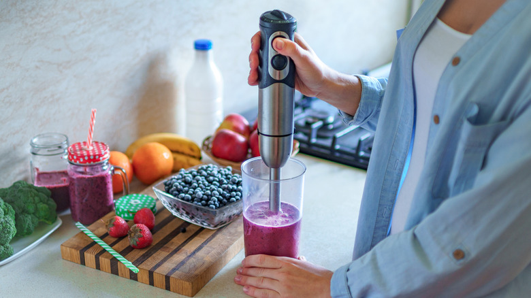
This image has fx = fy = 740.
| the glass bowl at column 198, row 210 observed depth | 1253 millimeters. |
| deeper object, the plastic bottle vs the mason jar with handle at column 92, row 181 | The plastic bottle. |
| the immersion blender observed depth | 1063 millimeters. |
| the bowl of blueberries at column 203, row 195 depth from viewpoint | 1264 millimeters. |
